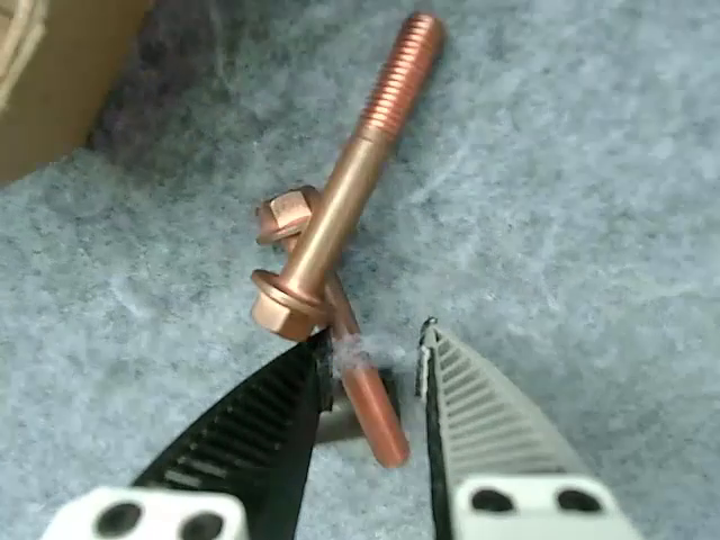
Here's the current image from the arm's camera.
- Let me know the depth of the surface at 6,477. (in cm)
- 18 centimetres
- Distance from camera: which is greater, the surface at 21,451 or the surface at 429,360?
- the surface at 21,451
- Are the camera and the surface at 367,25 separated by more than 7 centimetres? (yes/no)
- yes
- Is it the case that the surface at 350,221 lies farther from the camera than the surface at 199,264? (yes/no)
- no
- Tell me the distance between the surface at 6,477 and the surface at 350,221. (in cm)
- 16 centimetres
